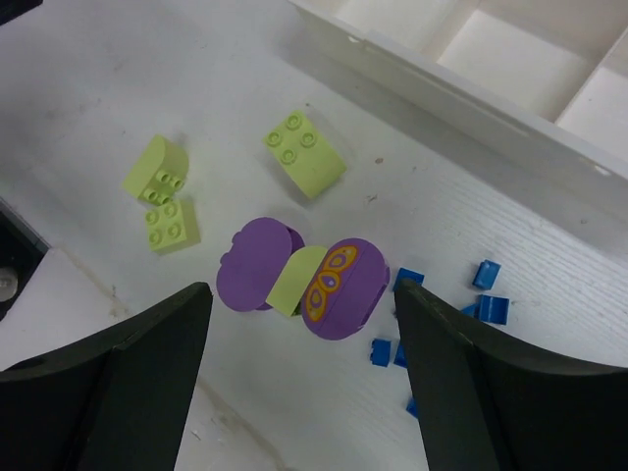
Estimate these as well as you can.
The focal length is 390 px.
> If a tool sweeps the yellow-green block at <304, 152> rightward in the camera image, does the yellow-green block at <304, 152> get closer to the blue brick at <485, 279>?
yes
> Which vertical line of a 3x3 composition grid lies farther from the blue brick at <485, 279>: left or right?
left
